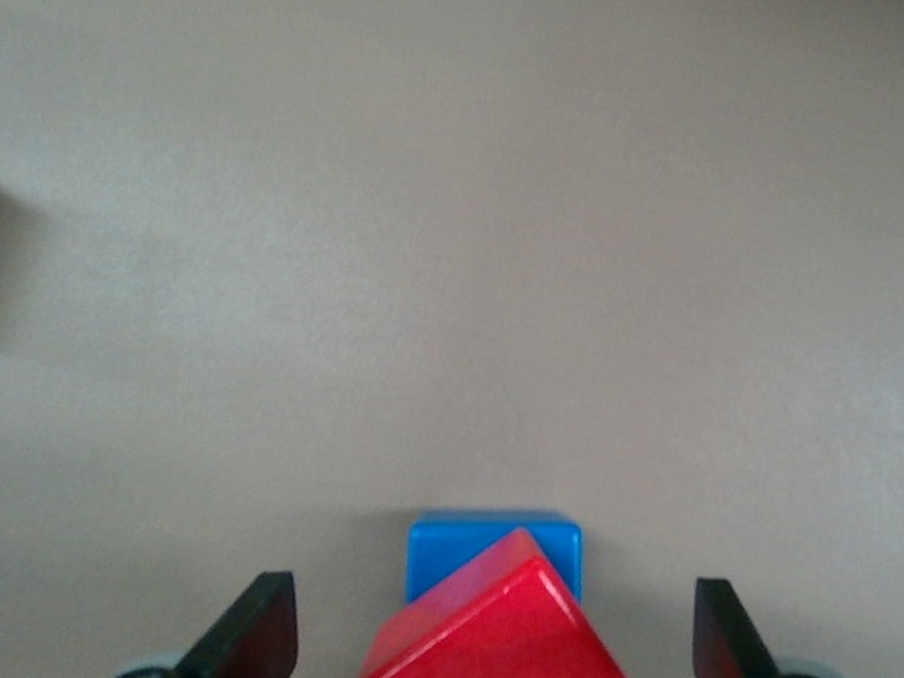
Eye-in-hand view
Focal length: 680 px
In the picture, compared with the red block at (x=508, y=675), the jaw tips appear higher.
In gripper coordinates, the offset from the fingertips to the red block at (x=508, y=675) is 0cm right, 1cm down and 2cm back.
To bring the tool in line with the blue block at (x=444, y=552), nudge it left.
